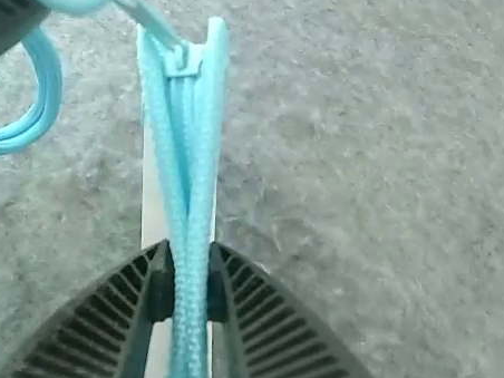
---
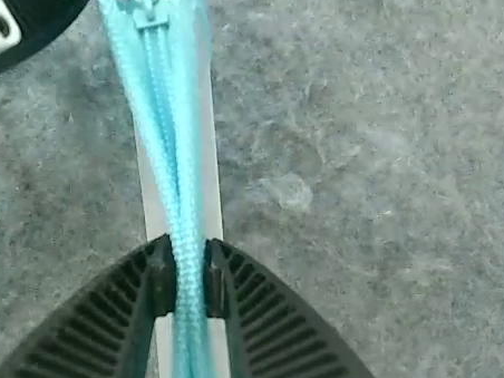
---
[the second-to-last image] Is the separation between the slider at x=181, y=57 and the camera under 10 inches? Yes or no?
yes
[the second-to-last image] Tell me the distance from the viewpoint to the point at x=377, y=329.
around 10.7 inches
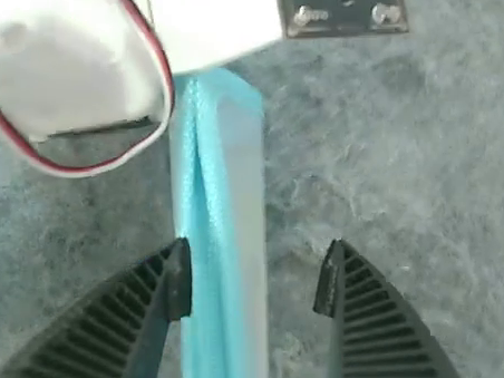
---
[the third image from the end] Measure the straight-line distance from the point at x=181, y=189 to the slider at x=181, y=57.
around 1.4 inches
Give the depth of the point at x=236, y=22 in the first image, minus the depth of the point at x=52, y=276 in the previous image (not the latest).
4.6 inches
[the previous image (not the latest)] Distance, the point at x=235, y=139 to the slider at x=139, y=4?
around 3.8 inches
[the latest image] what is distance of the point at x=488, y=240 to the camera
around 10.8 inches
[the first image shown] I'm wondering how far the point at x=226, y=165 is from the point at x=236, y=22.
around 4.2 inches
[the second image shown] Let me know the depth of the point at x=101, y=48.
around 8.6 inches
